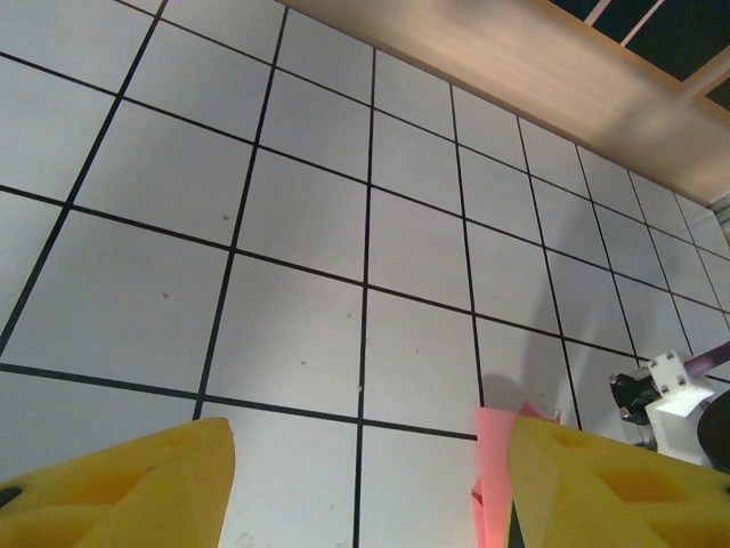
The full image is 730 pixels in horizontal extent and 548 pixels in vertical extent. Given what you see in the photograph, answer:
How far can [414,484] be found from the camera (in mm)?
285

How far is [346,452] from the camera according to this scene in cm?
27.5

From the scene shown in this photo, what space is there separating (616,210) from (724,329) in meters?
0.20

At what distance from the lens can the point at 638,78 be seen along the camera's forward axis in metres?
0.55

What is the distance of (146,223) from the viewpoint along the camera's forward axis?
28.6cm

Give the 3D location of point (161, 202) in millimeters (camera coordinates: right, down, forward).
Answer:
(-133, -49, 297)

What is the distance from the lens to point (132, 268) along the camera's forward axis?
0.27m

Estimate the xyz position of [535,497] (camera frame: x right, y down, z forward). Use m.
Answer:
(0.031, 0.040, 0.081)

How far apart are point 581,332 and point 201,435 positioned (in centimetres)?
41.7

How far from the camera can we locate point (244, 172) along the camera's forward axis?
338mm

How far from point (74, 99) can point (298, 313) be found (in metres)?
0.21

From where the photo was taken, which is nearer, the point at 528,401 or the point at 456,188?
the point at 528,401

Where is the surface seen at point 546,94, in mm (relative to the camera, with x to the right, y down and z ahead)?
(233, -231, 566)

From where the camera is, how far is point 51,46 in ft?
1.03

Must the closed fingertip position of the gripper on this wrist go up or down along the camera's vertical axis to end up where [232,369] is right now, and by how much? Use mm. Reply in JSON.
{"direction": "down", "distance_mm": 21}

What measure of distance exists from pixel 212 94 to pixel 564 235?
375 mm

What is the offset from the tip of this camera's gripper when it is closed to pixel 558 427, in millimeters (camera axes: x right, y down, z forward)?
(35, -6, -10)

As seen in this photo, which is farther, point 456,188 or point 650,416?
point 456,188

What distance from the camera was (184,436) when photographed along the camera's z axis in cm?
8.2

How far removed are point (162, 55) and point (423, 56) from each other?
0.30 meters

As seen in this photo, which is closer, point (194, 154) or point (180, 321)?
point (180, 321)

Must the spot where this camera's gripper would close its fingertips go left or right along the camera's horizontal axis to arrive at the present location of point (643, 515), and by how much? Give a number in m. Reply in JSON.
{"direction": "right", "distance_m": 0.035}

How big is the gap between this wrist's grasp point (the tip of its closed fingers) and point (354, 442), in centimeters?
19.9

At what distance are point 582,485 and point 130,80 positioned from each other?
1.237 ft

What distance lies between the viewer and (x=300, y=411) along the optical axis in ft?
0.90

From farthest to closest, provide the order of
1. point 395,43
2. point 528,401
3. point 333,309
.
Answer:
point 395,43 > point 528,401 > point 333,309

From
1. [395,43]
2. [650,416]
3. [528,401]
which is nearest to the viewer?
[650,416]
